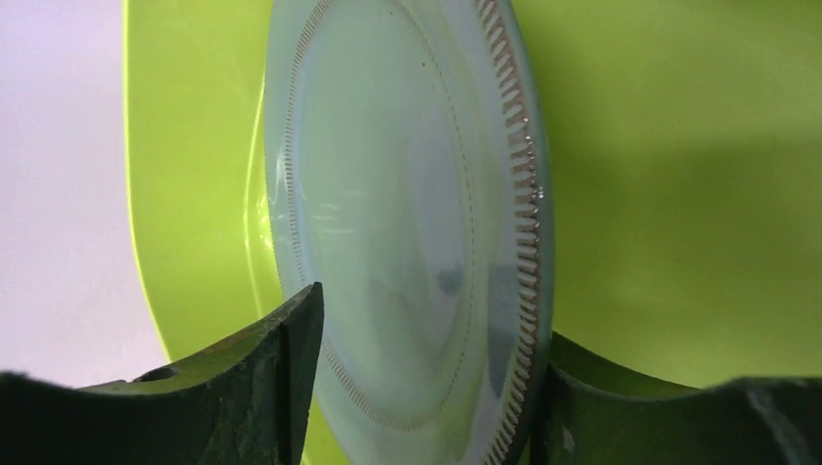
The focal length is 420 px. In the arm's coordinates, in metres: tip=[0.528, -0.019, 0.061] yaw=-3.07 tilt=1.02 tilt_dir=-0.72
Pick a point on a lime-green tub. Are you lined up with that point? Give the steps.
Lime-green tub: pixel (679, 145)
Going straight down, the gripper lands at: (412, 289)
Offset right in the picture ≈ 0.072 m
Offset up in the picture ≈ 0.052 m
Picture right, in the arm's axes = (cos(yaw), sin(yaw)) = (cos(-3.07), sin(-3.07)) = (-0.997, -0.072)
Picture up, in the arm's axes = (-sin(yaw), cos(yaw)) = (0.072, -0.997)
Move = offset right · picture right + offset up · picture up = 0.072 · (-0.997, -0.072) + 0.052 · (0.072, -0.997) = (-0.068, -0.057) m
Goal = tip + move = (0.528, -0.019) + (-0.068, -0.057) = (0.460, -0.076) m
Length of the move = √((-0.068)² + (-0.057)²) = 0.089 m
Lined up (within 0.02 m)? 0.089 ≥ 0.02, so no
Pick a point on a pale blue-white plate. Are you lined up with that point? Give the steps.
Pale blue-white plate: pixel (407, 194)
Going straight down, the gripper lands at: (412, 289)
Offset right in the picture ≈ -0.002 m
Offset up in the picture ≈ 0.034 m
Picture right, in the arm's axes = (cos(yaw), sin(yaw)) = (cos(-3.07), sin(-3.07)) = (-0.997, -0.072)
Picture up, in the arm's axes = (-sin(yaw), cos(yaw)) = (0.072, -0.997)
Move = offset right · picture right + offset up · picture up = -0.002 · (-0.997, -0.072) + 0.034 · (0.072, -0.997) = (0.004, -0.034) m
Goal = tip + move = (0.528, -0.019) + (0.004, -0.034) = (0.532, -0.053) m
Length of the move = √(0.004² + (-0.034)²) = 0.034 m
Lined up (within 0.02 m)? 0.034 ≥ 0.02, so no
